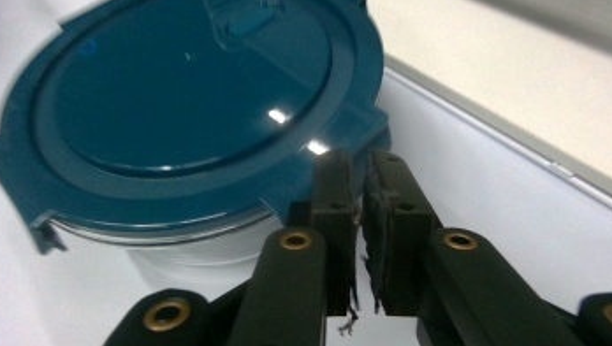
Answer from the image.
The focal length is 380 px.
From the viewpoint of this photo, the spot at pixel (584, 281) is 15.2 centimetres away.
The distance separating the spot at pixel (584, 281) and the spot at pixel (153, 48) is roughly 19.9 centimetres.
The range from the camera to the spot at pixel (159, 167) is 12.0 centimetres.
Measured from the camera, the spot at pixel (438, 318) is 6.9 centimetres away.
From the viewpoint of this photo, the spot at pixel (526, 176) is 18.3 centimetres away.
